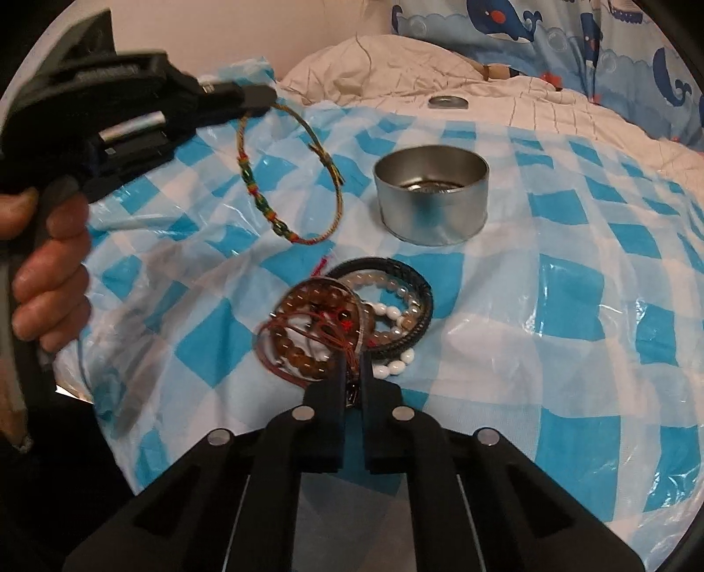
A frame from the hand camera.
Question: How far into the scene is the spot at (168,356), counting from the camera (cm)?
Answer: About 15.1 cm.

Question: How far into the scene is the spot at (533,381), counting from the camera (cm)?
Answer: About 10.9 cm.

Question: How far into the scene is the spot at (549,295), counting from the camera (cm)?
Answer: About 13.9 cm.

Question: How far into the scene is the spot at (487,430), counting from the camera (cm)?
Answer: About 6.7 cm.

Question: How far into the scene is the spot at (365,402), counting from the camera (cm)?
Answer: About 8.7 cm.

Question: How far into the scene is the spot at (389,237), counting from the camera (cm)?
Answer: About 22.4 cm.

